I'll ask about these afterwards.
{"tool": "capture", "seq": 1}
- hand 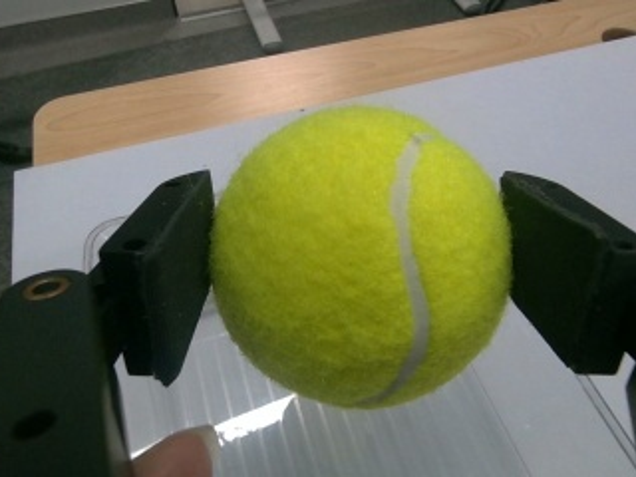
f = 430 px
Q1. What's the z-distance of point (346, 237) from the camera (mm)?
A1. 81mm.

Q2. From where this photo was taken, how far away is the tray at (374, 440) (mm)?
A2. 199mm.

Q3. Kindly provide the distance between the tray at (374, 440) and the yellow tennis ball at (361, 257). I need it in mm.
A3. 150mm.

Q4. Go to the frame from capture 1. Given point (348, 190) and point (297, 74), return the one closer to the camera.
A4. Point (348, 190).

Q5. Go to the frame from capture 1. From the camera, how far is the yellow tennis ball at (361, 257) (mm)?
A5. 81mm.

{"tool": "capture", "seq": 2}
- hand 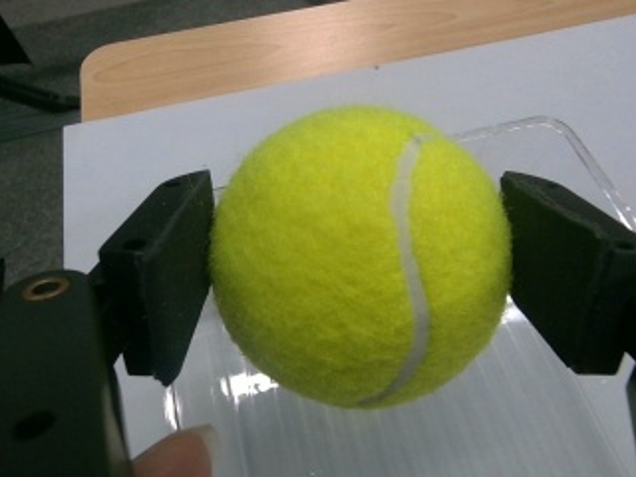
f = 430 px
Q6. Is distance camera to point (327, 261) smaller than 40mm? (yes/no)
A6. No.

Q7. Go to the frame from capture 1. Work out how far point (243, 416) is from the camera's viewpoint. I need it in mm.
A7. 205mm.

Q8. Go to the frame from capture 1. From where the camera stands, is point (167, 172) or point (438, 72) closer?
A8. Point (167, 172).

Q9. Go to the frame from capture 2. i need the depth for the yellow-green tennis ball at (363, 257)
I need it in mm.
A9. 81mm.

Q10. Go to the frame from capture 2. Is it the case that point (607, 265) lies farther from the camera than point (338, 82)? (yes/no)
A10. No.

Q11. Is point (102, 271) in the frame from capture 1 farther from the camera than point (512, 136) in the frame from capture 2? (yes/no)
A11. No.

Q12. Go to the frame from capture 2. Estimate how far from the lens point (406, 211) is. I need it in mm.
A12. 82mm.

